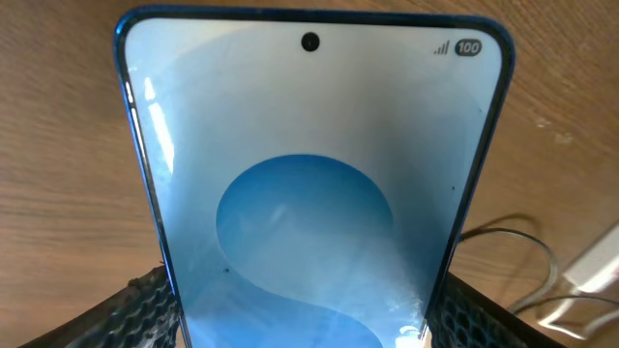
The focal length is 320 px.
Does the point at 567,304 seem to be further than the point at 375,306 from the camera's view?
Yes

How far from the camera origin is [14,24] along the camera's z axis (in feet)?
0.402

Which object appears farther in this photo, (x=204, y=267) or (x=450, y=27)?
(x=204, y=267)

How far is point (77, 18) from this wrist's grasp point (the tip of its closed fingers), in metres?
0.139

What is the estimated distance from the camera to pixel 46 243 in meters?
0.175

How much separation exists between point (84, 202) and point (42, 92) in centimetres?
6.1

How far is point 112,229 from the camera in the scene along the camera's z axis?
183mm

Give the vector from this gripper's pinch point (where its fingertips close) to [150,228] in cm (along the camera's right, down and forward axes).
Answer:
(-9.6, -0.1, 9.5)

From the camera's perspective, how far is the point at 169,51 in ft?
0.193

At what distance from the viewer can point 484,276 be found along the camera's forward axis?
353 mm

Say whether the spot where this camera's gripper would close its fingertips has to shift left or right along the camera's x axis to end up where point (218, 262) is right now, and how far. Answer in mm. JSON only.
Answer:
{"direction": "left", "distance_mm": 23}

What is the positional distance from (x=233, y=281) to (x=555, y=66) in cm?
25.7

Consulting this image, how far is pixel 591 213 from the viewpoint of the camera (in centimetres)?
35.2

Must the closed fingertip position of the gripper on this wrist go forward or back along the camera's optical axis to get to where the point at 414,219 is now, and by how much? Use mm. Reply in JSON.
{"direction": "back", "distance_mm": 20}

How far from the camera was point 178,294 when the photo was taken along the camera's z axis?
9.0 cm

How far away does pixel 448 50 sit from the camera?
0.057m

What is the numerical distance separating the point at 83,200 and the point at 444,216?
0.593 feet

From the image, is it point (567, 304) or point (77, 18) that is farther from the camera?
point (567, 304)

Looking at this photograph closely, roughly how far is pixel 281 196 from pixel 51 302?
8.42 inches

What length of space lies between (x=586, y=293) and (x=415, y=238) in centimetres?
60.4

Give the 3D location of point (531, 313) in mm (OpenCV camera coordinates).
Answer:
(333, 209, 467)

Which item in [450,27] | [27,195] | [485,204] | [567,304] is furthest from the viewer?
[567,304]

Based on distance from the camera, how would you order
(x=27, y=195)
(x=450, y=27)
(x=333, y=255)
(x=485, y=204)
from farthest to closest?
(x=485, y=204) > (x=27, y=195) > (x=333, y=255) > (x=450, y=27)

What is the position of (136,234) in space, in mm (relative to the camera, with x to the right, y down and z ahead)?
(-105, 36, 189)

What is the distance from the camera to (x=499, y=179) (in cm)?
26.8

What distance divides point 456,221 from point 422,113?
2.9cm

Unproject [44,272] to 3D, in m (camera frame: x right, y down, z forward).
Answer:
(-0.158, 0.058, 0.184)
